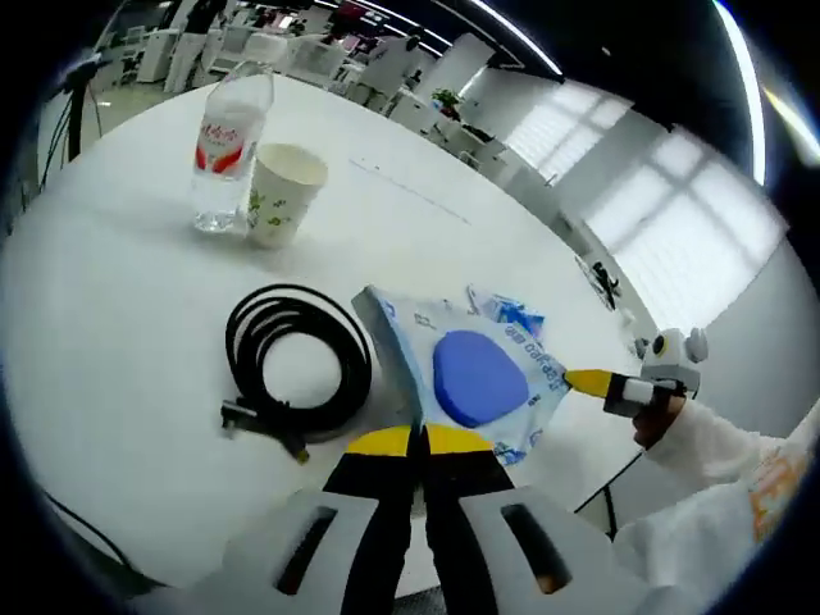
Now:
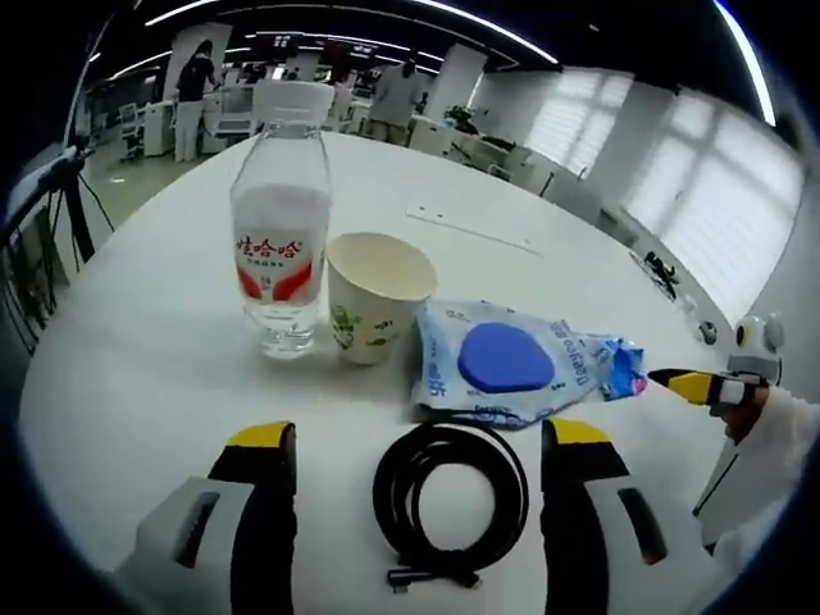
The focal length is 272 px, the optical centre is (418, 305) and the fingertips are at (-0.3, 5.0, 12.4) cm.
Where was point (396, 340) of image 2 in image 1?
[289, 224]
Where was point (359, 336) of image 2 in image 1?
[262, 213]
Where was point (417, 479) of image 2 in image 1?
[270, 335]
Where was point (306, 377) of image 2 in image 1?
[220, 247]
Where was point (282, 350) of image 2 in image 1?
[208, 223]
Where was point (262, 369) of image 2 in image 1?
[189, 237]
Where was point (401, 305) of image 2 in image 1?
[295, 187]
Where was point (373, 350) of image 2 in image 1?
[271, 230]
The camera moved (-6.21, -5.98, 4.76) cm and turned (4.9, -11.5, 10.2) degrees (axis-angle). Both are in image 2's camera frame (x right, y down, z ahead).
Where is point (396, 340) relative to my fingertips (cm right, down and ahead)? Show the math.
Same point in image 1: (289, 224)
Lens distortion: too large to triangulate
Depth by eye ≈ 19.1 cm
Right of the camera = (x - centre x) · depth / focal length = (396 - 418) · 19.1 / 272 = -1.5 cm
Down from the camera = (y - centre y) · depth / focal length = (340 - 305) · 19.1 / 272 = 2.5 cm
From the fingertips = (right, down, depth) - fingertips = (-1.5, 2.5, 19.1) - (-0.3, 5.0, 12.4) = (-1.2, -2.5, 6.7) cm
Would closing now pinch that exact spot? no
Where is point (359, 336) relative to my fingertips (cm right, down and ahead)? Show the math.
Same point in image 1: (262, 213)
Lens distortion: too large to triangulate
Depth by eye ≈ 17.7 cm
Right of the camera = (x - centre x) · depth / focal length = (359 - 418) · 17.7 / 272 = -3.8 cm
Down from the camera = (y - centre y) · depth / focal length = (336 - 305) · 17.7 / 272 = 2.0 cm
From the fingertips = (right, down, depth) - fingertips = (-3.8, 2.0, 17.7) - (-0.3, 5.0, 12.4) = (-3.5, -3.0, 5.3) cm
Would closing now pinch that exact spot? no
